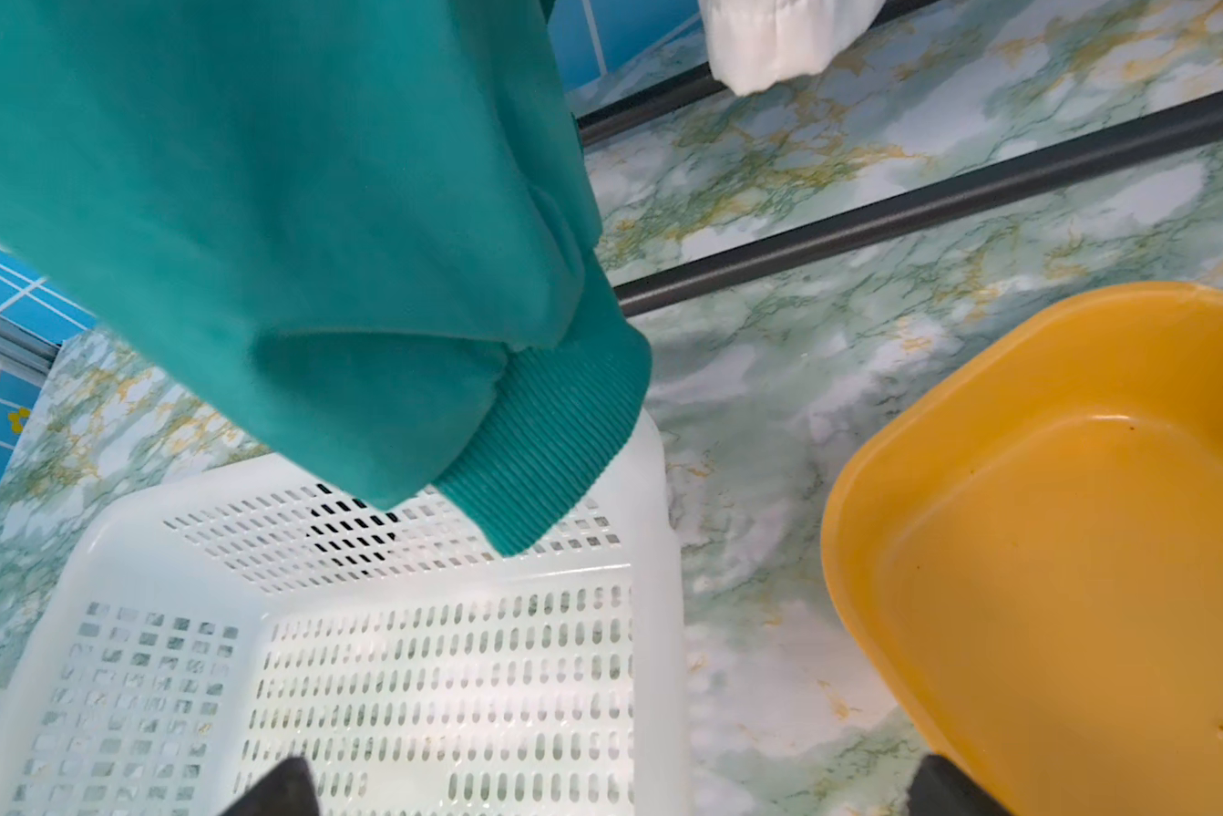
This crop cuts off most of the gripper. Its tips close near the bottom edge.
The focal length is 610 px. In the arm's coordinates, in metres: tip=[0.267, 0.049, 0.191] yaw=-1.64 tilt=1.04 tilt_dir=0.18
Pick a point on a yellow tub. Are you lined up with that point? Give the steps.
Yellow tub: at (1108, 571)
Going straight down, the gripper lands at: (785, 815)
Gap right in the picture ≈ 0.128 m
Gap up in the picture ≈ 0.075 m
Picture right, in the arm's axes = (cos(yaw), sin(yaw)) = (cos(-1.64), sin(-1.64)) = (-0.069, -0.998)
Picture up, in the arm's axes = (-sin(yaw), cos(yaw)) = (0.998, -0.069)
Move = gap right · picture right + gap up · picture up = 0.128 · (-0.069, -0.998) + 0.075 · (0.998, -0.069) = (0.066, -0.133) m
New position = tip + move = (0.267, 0.049) + (0.066, -0.133) = (0.333, -0.084) m
Length of the move = √(0.066² + (-0.133)²) = 0.148 m
Lined up (within 0.02 m)? 0.148 ≥ 0.02, so no
